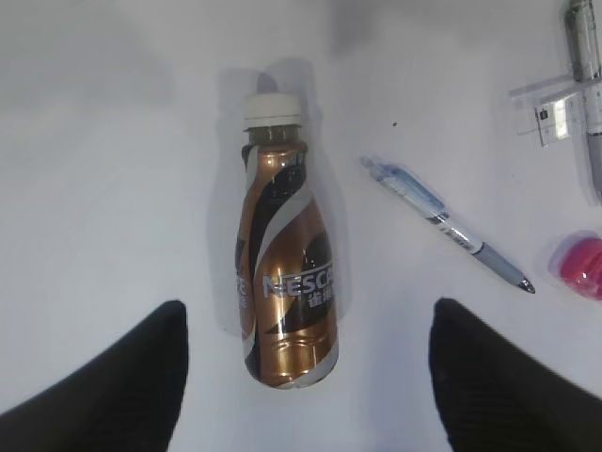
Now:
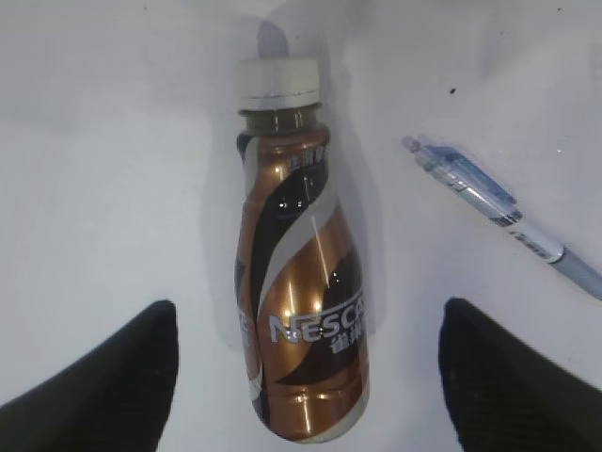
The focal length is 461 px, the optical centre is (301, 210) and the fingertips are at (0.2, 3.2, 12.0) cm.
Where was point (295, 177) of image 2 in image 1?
[284, 173]
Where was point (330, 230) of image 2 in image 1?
[307, 214]
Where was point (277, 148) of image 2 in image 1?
[271, 152]
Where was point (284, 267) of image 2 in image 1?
[274, 239]
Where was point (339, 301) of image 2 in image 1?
[314, 266]
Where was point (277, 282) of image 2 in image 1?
[269, 249]
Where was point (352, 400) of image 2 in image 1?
[323, 352]
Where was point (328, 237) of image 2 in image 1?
[306, 219]
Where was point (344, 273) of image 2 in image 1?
[318, 247]
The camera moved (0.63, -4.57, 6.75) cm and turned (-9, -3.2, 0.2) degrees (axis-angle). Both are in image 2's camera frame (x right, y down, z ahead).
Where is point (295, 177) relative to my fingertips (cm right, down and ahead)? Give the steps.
In image 1: (284, 173)
Lens distortion: small
With the camera's turn undone = (284, 173) rotated by (9, 3.2, -0.2) degrees = (309, 99)
Shift in y = 99 - 177 = -78 px
Pixels from centre = 99 - 210 = -111 px
Depth = (focal length × move down - pixels from centre × move ahead) / shift = (461 × (-4.57) - (-111) × 6.75) / (-78) = (-2106.77 - (-749.25)) / (-78) = -1357.52 / (-78) = 17.4 cm
Right of the camera = (x - centre x) × depth / focal length = (295 - 301) × 17.4 / 461 = -0.2 cm
Down from the camera = (y - centre y) × depth / focal length = (177 - 210) × 17.4 / 461 = -1.2 cm
Offset = (right, down, depth) - fingertips = (-0.2, -1.2, 17.4) - (0.2, 3.2, 12.0) = (-0.4, -4.4, 5.4) cm
Would closing now pinch that exact spot? no
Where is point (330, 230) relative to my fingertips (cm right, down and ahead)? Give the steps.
In image 1: (307, 214)
Lens distortion: small
With the camera's turn undone = (307, 214) rotated by (9, 3.2, -0.2) degrees = (333, 141)
Shift in y = 141 - 230 = -89 px
Pixels from centre = 141 - 210 = -69 px
Depth = (focal length × move down - pixels from centre × move ahead) / shift = (461 × (-4.57) - (-69) × 6.75) / (-89) = (-2106.77 - (-465.75)) / (-89) = -1641.02 / (-89) = 18.4 cm
Right of the camera = (x - centre x) × depth / focal length = (330 - 301) × 18.4 / 461 = 1.2 cm
Down from the camera = (y - centre y) × depth / focal length = (230 - 210) × 18.4 / 461 = 0.8 cm
Offset = (right, down, depth) - fingertips = (1.2, 0.8, 18.4) - (0.2, 3.2, 12.0) = (1.0, -2.4, 6.4) cm
Would closing now pinch that exact spot? no
